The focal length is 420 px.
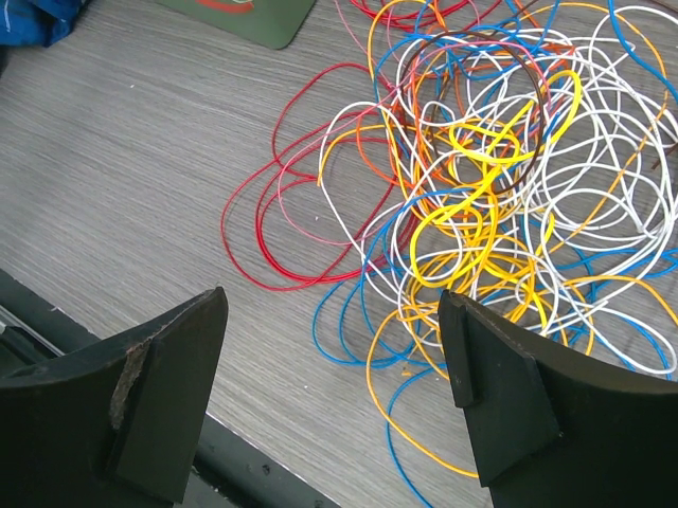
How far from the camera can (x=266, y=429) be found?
0.988 feet

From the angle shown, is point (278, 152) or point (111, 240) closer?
point (278, 152)

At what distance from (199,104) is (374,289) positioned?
0.753 feet

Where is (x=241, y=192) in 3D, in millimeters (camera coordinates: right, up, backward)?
(-82, 50, -341)

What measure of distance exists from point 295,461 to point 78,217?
29.5 cm

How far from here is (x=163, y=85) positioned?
1.258 ft

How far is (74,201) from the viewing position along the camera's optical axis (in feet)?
1.280

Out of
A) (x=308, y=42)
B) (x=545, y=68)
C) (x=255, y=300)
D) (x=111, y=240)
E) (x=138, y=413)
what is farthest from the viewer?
(x=111, y=240)

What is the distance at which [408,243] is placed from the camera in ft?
0.956

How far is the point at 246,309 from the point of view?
32.1cm

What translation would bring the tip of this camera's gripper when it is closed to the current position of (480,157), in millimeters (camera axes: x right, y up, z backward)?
(83, 73, -87)

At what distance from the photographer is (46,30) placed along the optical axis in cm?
42.4

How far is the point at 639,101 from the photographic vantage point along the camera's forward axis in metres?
0.227

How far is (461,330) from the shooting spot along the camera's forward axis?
132 mm

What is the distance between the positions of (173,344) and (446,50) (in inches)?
11.19

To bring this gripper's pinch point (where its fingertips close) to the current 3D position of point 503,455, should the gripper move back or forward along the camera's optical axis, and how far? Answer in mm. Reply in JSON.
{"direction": "back", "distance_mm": 52}

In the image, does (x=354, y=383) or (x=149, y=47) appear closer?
(x=354, y=383)

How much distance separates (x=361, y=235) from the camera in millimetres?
305

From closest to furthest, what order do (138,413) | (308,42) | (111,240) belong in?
(138,413) < (308,42) < (111,240)

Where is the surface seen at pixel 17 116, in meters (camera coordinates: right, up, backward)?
(-0.341, 0.144, -0.433)

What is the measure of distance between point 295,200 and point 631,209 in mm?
220

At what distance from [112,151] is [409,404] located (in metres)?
0.345

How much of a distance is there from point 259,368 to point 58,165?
292mm

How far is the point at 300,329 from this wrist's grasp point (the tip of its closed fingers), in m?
0.164

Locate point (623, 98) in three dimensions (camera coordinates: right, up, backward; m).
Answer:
(0.186, 0.102, -0.270)

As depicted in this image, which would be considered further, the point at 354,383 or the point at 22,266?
the point at 22,266

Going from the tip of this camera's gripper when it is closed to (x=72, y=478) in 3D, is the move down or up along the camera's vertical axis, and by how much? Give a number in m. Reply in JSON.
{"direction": "down", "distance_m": 0.020}
